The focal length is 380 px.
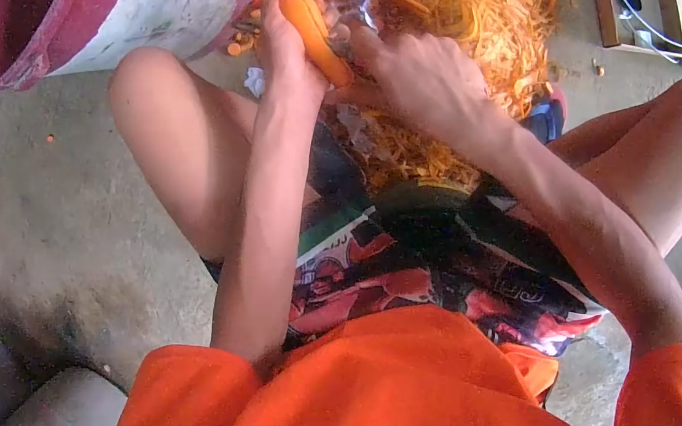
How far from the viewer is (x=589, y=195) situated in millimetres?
269

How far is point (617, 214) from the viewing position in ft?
0.86

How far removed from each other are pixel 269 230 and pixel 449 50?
0.757 feet

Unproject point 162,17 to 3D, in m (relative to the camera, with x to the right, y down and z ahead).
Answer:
(-0.268, -0.301, 0.475)

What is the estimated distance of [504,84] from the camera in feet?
2.04

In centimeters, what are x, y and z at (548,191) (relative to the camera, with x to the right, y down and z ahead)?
(17.3, -2.0, 28.4)

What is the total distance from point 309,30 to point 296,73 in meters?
0.05

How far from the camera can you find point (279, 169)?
34.2 centimetres

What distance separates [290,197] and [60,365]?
145.7 cm

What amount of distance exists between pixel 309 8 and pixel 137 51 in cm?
18.8

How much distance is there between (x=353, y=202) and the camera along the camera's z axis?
78.3cm

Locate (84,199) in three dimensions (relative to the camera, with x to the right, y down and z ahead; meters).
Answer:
(-0.750, -0.048, 0.933)

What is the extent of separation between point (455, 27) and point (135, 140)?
1.652ft

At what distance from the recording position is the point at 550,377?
0.37 meters

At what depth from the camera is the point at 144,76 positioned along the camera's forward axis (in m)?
0.33

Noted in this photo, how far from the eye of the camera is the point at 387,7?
0.62 m

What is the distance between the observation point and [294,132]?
0.34 metres

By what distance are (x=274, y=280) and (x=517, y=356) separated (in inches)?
10.32
